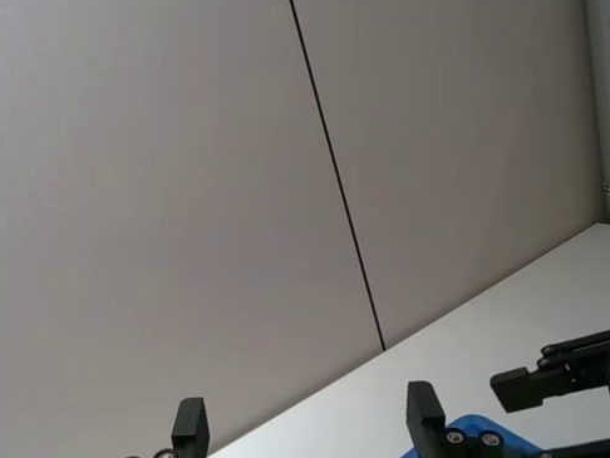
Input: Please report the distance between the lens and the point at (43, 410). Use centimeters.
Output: The camera is 42.6 centimeters from the point at (43, 410).
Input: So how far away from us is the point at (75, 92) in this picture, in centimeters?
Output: Depth: 41.3 centimeters.
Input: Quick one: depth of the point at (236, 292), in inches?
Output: It's roughly 20.0 inches from the lens.
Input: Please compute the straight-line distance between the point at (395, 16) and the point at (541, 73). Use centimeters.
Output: About 25.7 centimeters.
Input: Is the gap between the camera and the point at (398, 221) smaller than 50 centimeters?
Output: Nope.
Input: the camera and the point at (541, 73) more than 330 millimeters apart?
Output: Yep.
